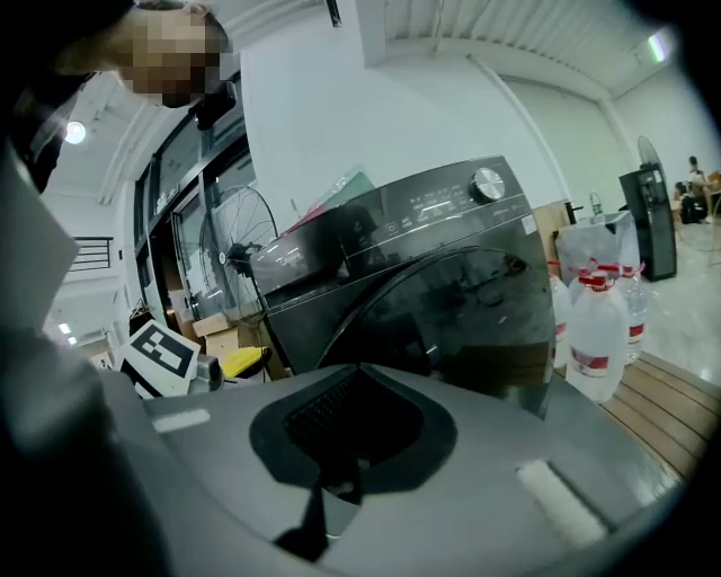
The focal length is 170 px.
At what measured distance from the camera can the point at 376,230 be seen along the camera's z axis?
10.68 inches

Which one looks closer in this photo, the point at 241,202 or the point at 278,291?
the point at 278,291

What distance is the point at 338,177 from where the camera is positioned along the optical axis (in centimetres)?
99.8

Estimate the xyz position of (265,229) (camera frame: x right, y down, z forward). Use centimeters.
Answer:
(-88.3, -49.6, 140.7)

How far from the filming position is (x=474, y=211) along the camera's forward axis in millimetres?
252

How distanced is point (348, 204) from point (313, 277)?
14.1cm

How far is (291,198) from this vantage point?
103.9cm

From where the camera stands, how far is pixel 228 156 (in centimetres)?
136.5

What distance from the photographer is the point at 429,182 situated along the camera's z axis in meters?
0.26

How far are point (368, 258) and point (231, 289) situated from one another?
1.78m

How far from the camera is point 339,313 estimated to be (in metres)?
0.29

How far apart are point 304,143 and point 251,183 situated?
840 millimetres

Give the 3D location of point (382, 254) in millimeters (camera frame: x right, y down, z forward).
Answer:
(34, -48, 273)

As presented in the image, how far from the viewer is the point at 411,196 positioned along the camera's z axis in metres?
0.26

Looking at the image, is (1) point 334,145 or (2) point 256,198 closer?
(1) point 334,145

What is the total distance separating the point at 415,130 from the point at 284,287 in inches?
51.82

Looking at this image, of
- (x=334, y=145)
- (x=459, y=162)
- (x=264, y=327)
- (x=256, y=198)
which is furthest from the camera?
(x=256, y=198)
